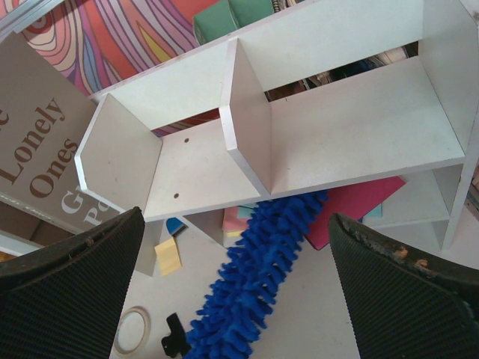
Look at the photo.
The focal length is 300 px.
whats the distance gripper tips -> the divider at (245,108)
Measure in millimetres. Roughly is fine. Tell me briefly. Measured at the fingertips, my distance to the divider at (245,108) is 178 millimetres.
